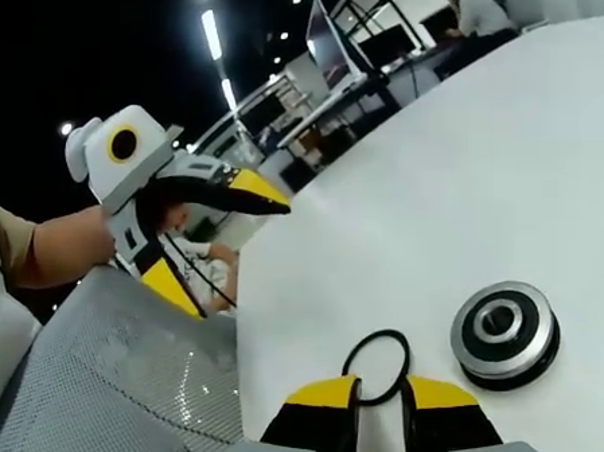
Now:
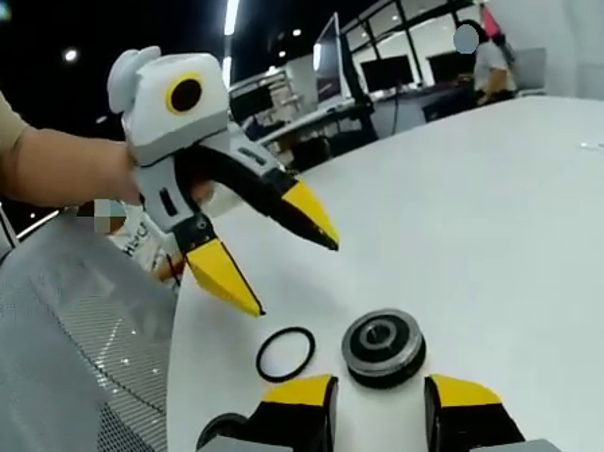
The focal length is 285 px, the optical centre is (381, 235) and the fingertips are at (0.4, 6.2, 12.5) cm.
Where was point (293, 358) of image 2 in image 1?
[388, 367]
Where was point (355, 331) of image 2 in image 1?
[465, 322]
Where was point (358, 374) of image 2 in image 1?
[477, 376]
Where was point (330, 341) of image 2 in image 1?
[424, 340]
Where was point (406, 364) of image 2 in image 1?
[541, 355]
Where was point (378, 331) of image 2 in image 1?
[496, 317]
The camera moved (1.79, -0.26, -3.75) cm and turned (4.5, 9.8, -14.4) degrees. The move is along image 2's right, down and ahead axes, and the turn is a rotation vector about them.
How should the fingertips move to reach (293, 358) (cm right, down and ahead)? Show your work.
Match in image 1: (388, 367)
Lens distortion: too large to triangulate
Depth ~ 16.3 cm
Right of the camera ~ -5.6 cm
Down from the camera ~ 7.8 cm
From the fingertips = (right, down, depth) - fingertips = (-5.6, 7.8, 16.3) - (0.4, 6.2, 12.5) = (-6.0, 1.6, 3.8) cm
Would the fingertips close on that exact spot? no
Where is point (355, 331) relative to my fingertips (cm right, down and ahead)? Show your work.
Match in image 1: (465, 322)
Lens distortion: too large to triangulate
Depth ~ 14.7 cm
Right of the camera ~ -1.4 cm
Down from the camera ~ 5.2 cm
From the fingertips = (right, down, depth) - fingertips = (-1.4, 5.2, 14.7) - (0.4, 6.2, 12.5) = (-1.8, -1.0, 2.2) cm
Would the fingertips close on that exact spot? no
